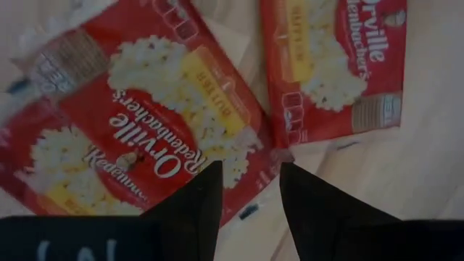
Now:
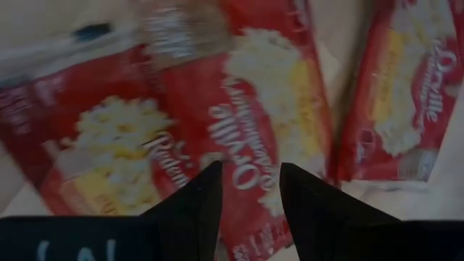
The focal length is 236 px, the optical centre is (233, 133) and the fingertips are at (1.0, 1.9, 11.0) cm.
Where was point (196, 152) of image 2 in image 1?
[112, 156]
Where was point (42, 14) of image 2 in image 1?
out of view
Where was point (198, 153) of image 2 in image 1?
[114, 157]
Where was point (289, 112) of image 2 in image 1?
[195, 101]
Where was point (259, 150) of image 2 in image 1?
[174, 141]
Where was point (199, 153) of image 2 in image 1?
[115, 156]
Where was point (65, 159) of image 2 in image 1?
[33, 181]
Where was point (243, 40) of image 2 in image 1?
[119, 57]
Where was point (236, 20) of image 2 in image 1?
[107, 41]
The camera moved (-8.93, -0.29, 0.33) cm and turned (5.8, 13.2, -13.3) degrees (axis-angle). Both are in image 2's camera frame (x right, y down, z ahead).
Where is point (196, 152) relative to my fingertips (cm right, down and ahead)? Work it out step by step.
Same point in image 1: (112, 156)
Lens distortion: small
With the camera's turn undone = (112, 156) rotated by (-5.8, -13.2, 13.3) degrees = (26, 145)
Disparity in x = 26 − 196 = -170 px
Pixels from centre = 26 − 233 = -207 px
Depth = (focal length × move right − pixels from centre × move ahead) ÷ disparity = (236 × (-8.93) − (-207) × 0.33) ÷ (-170) = (-2107.48 − (-68.31)) ÷ (-170) = -2039.17 ÷ (-170) = 12.0 cm
Right of the camera = (x − centre x) × depth ÷ focal length = (196 − 233) × 12.0 ÷ 236 = -1.9 cm
Down from the camera = (y − centre y) × depth ÷ focal length = (152 − 133) × 12.0 ÷ 236 = 1.0 cm
From the fingertips = (right, down, depth) − fingertips = (-1.9, 1.0, 12.0) − (1.0, 1.9, 11.0) = (-2.9, -0.9, 1.0) cm
Between the fingers? maybe
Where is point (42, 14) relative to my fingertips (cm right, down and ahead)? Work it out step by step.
Same point in image 1: out of view, so can't triangulate
Depth by eye ≈ 10.0 cm
Right of the camera = (x − centre x) × depth ÷ focal length = (42 − 233) × 10.0 ÷ 236 = -8.1 cm
Down from the camera = (y − centre y) × depth ÷ focal length = (14 − 133) × 10.0 ÷ 236 = -5.0 cm
From the fingertips = (right, down, depth) − fingertips = (-8.1, -5.0, 10.0) − (1.0, 1.9, 11.0) = (-9.1, -6.9, -1.0) cm
Between the fingers? no
